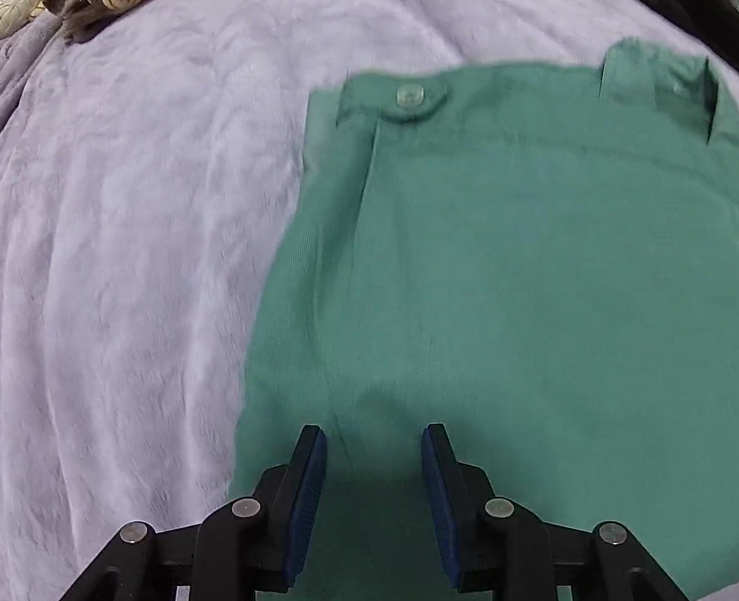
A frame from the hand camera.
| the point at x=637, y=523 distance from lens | 0.110 m. |
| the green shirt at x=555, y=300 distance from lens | 0.151 m. |
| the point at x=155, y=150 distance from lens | 0.221 m. |
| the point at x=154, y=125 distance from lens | 0.232 m. |
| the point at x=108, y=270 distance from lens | 0.189 m. |
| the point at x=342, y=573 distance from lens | 0.116 m. |
